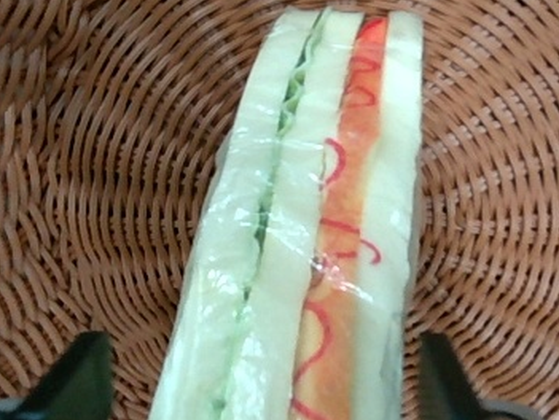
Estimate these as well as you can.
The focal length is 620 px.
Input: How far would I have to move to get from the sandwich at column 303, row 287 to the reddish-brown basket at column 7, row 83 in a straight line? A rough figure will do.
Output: ~14 cm.
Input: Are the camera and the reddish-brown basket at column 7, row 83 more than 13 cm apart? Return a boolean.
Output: True
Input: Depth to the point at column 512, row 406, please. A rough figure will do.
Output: ~19 cm.
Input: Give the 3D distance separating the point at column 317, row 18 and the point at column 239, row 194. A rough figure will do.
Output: ~7 cm.
